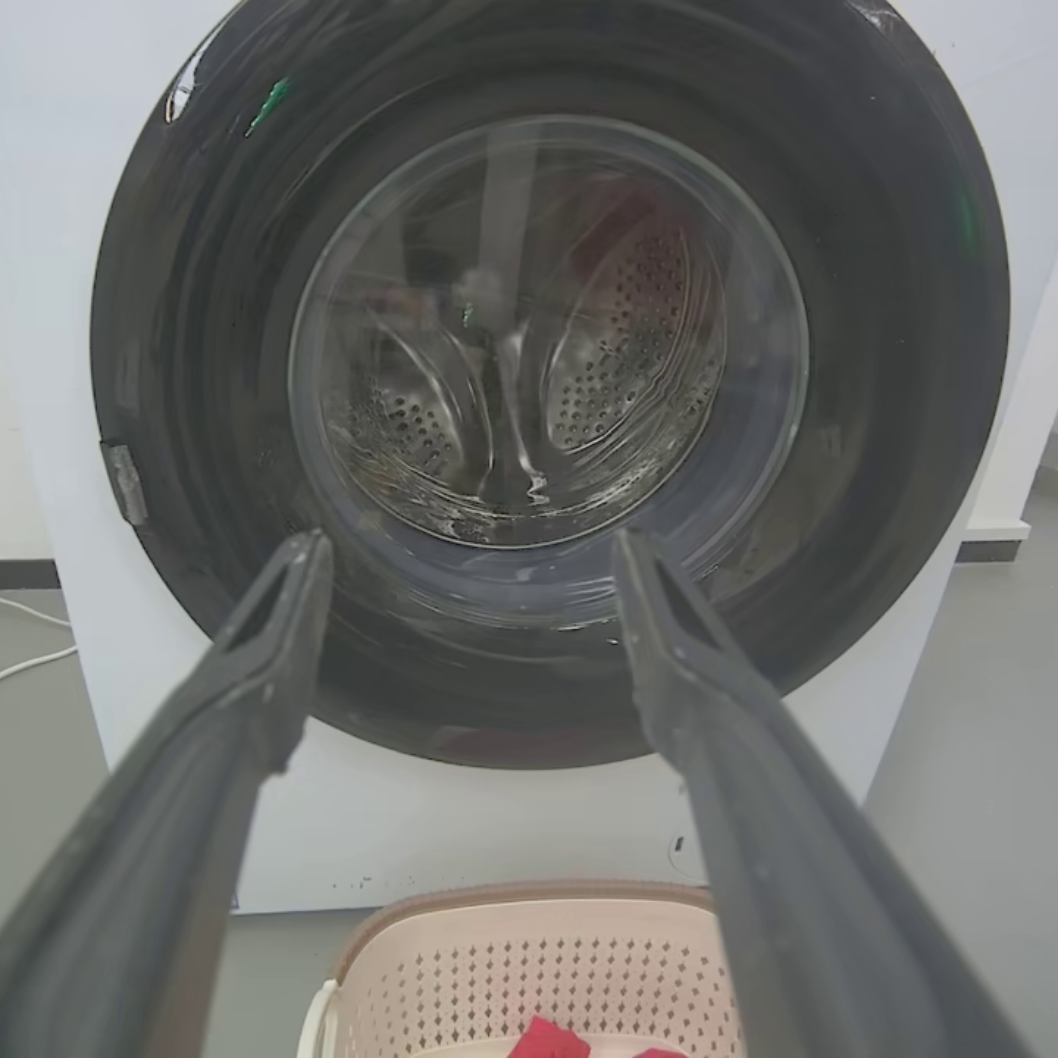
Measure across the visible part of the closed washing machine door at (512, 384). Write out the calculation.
Physical size ≈ 48.8 cm
Edge pixels: (93, 384), (1001, 384)
Size in pixels = 1001 - 93 = 908 px
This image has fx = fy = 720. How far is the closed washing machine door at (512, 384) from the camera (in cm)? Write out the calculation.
Distance = focal length * physical size / size in pixels = 720 * 48.8 / 908 = 38.7 cm
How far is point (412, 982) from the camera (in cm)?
51.0
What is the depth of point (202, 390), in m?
0.391
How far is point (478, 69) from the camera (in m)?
0.335
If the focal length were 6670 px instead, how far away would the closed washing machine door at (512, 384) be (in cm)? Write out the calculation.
Distance = focal length * physical size / size in pixels = 6670 * 48.8 / 908 = 358.5 cm
